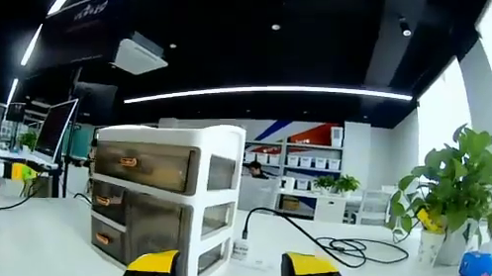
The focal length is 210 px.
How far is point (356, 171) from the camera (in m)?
4.335
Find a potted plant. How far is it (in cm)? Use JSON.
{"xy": [345, 184], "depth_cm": 280.5}
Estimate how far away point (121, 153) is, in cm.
29.0
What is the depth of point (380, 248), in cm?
47.0
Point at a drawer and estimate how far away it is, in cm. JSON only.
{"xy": [158, 166], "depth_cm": 25.8}
